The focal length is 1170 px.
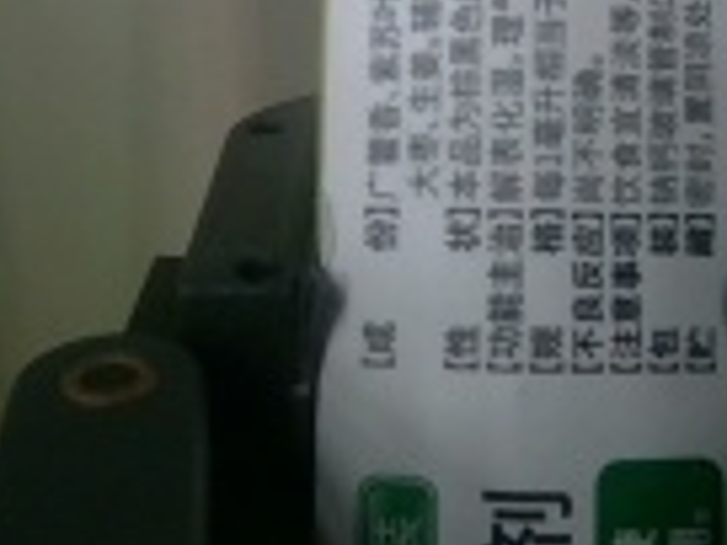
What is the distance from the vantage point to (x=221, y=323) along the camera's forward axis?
0.077 metres

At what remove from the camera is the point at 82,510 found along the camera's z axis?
0.063 metres

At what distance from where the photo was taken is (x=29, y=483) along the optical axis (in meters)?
0.065

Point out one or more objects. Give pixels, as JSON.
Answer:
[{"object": "slim white box", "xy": [531, 40]}]

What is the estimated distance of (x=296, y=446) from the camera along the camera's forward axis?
7.9cm

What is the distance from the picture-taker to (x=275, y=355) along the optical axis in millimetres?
77

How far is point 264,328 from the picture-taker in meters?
0.076
